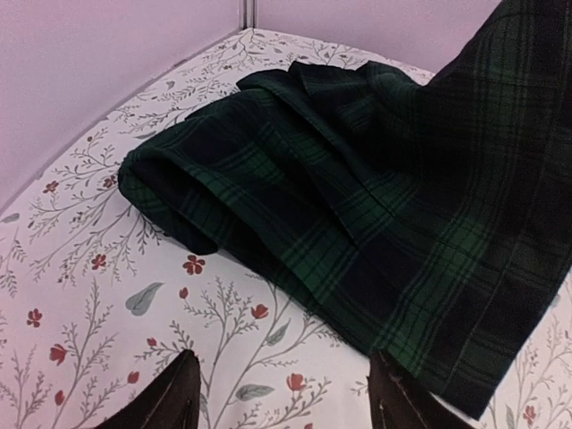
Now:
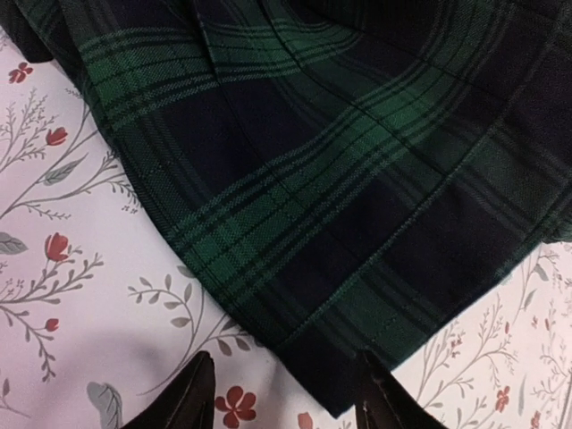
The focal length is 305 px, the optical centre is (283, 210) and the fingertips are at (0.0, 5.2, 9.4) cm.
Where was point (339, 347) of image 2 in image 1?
[470, 380]
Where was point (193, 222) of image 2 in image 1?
[379, 341]
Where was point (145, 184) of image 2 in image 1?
[347, 329]
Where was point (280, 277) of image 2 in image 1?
[431, 354]
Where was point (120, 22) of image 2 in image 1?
[294, 232]
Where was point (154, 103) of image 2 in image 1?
[335, 279]
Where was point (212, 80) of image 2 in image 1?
[355, 250]
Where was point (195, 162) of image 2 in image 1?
[369, 308]
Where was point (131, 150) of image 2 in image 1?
[334, 312]
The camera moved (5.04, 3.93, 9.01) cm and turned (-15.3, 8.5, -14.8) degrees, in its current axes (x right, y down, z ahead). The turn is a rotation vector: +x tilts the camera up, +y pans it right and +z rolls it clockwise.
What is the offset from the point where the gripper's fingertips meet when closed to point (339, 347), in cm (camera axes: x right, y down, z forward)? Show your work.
Match in image 1: (470, 380)
Lens distortion: too large to triangulate
Estimated depth ≈ 10.9 cm
Right of the camera ≈ 2.2 cm
Down from the camera ≈ 5.3 cm
Offset = (right, down, depth) - fingertips = (2.2, 5.3, 10.9) - (0.0, 5.2, 9.4) = (2.2, 0.1, 1.5) cm
Between the fingers? maybe
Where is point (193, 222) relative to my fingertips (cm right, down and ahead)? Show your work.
Match in image 1: (379, 341)
Lens distortion: too large to triangulate
Estimated depth ≈ 11.2 cm
Right of the camera = (x - centre x) * depth / focal length = (193 - 283) * 11.2 / 305 = -3.3 cm
Down from the camera = (y - centre y) * depth / focal length = (222 - 210) * 11.2 / 305 = 0.4 cm
Offset = (right, down, depth) - fingertips = (-3.3, 0.4, 11.2) - (0.0, 5.2, 9.4) = (-3.3, -4.8, 1.8) cm
Between the fingers? no
